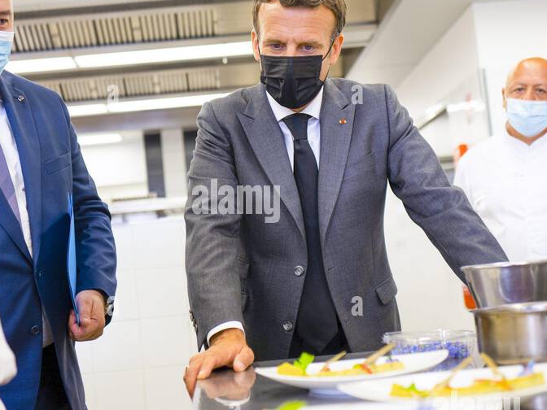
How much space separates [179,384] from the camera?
3.45 meters

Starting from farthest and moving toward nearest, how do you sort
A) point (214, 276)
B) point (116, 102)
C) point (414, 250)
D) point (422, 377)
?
point (116, 102), point (414, 250), point (214, 276), point (422, 377)

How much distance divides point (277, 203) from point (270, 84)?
292mm

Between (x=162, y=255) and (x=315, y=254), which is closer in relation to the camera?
(x=315, y=254)

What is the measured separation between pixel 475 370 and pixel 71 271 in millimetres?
930

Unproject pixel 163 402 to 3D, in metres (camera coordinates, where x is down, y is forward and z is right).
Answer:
(0.91, 3.45, -0.51)

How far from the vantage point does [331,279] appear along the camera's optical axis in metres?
1.74

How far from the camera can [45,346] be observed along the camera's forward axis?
159 centimetres

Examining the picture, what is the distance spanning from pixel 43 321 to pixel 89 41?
3.99 metres

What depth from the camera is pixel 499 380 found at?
87 centimetres

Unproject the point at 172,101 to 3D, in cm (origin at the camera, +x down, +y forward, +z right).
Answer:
(-99, 728, -97)

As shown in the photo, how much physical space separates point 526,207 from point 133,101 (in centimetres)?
450

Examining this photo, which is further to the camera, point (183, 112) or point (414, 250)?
point (183, 112)

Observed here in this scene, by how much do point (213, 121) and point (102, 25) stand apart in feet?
11.0

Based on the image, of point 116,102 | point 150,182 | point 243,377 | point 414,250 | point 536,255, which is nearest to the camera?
point 243,377

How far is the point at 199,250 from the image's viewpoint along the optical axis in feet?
5.49

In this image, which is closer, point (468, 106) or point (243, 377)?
point (243, 377)

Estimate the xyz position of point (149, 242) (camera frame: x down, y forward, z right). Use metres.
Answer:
(0.18, 3.55, -0.59)

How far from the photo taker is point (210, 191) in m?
1.78

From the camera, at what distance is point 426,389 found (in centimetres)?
92

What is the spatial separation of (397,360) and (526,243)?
259 centimetres

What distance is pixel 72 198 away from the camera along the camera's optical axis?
1891 millimetres

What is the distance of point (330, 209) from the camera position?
176 cm
